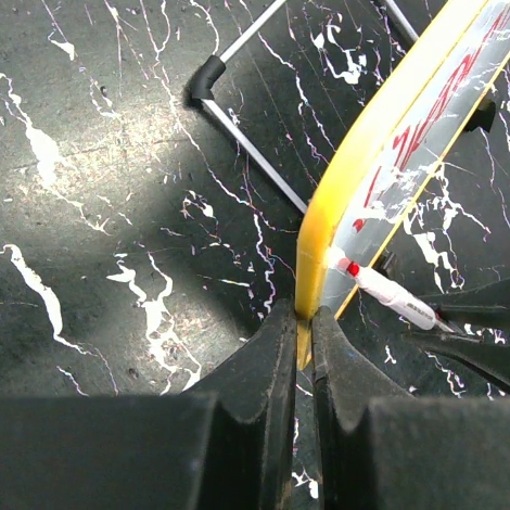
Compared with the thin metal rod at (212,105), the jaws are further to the right in the image.
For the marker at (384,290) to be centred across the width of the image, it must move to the left.
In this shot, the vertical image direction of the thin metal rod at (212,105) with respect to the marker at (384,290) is up.
